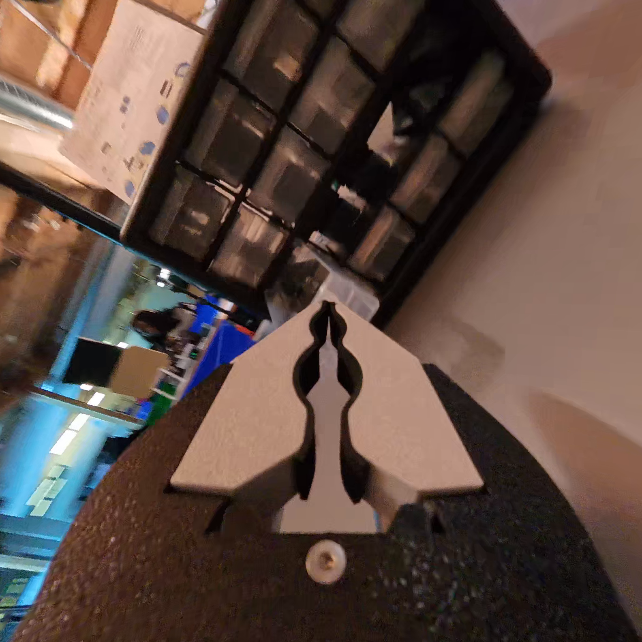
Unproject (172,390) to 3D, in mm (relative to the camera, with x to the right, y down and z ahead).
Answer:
(-985, 475, 2172)

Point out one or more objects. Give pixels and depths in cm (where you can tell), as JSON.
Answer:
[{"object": "clear drawer", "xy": [350, 292]}, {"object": "person", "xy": [155, 324], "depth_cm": 254.8}, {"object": "cardboard box", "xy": [133, 92], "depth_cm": 58.2}, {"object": "black cabinet", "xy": [529, 75], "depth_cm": 23.4}, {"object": "beige table", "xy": [592, 285], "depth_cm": 15.1}]

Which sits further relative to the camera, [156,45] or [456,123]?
[156,45]

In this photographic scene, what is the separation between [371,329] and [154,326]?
2.750 m

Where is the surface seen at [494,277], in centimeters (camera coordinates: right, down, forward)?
(11.1, -2.7, 20.7)

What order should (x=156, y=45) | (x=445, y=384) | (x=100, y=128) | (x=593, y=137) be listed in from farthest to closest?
(x=100, y=128) > (x=156, y=45) > (x=593, y=137) > (x=445, y=384)

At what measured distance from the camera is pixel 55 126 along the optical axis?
3285 millimetres

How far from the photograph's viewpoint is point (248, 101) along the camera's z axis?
222 mm

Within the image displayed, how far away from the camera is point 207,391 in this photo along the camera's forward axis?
0.285 ft

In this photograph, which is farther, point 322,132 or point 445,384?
point 322,132

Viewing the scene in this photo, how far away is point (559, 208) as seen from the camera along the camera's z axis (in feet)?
0.625

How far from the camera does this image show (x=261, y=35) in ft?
0.676

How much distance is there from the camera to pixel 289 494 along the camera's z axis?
0.071 metres

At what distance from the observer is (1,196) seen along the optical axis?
4225 millimetres

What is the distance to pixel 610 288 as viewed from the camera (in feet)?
0.470

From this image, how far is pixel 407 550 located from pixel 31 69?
5.034 meters

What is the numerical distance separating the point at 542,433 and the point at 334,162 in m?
0.214

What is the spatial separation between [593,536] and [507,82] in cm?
28.4
